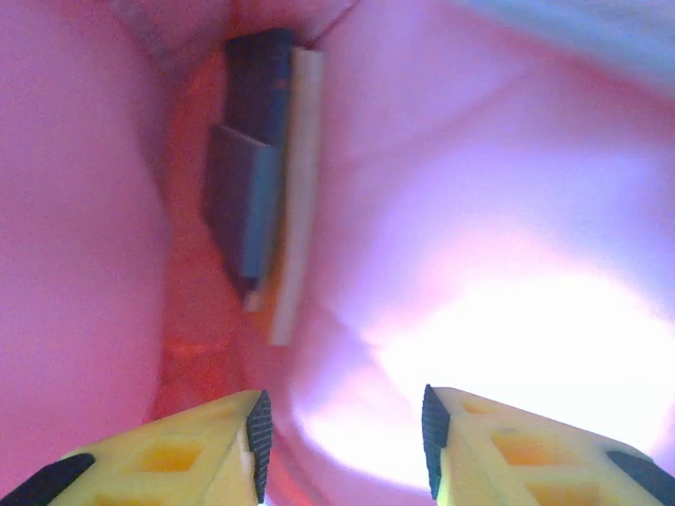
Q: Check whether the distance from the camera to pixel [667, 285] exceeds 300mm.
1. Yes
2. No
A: 2. No
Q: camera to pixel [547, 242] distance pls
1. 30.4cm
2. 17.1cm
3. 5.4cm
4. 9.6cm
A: 2. 17.1cm
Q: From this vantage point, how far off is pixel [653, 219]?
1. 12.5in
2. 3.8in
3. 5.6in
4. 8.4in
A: 3. 5.6in
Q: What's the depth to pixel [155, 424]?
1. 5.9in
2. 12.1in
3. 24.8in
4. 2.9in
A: 4. 2.9in
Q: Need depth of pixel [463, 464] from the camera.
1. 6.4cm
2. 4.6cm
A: 1. 6.4cm
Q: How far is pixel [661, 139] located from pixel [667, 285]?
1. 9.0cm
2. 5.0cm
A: 2. 5.0cm
